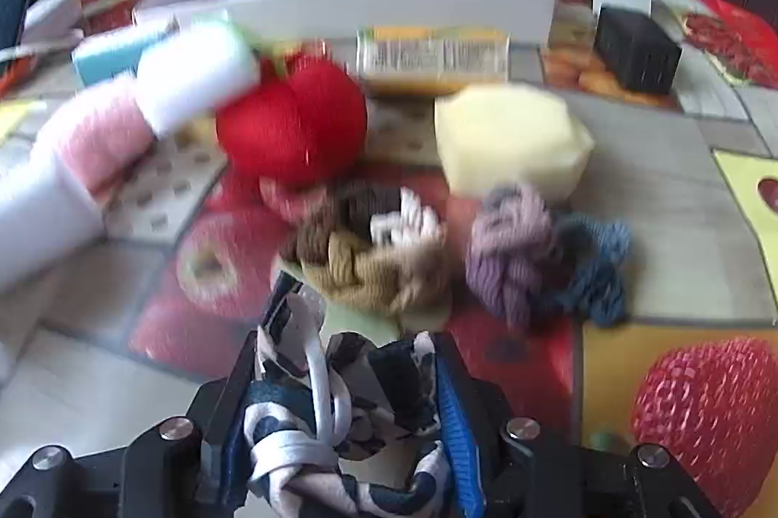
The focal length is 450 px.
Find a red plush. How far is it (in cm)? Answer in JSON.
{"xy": [292, 120], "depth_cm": 17.0}
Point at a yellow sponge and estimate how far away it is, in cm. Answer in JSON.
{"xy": [507, 141], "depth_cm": 15.6}
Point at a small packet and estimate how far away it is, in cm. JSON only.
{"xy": [431, 57], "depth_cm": 19.1}
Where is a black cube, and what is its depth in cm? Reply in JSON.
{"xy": [635, 49], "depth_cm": 21.8}
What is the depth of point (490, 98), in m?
0.176
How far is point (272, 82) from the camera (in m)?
0.174
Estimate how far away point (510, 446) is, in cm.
7.1
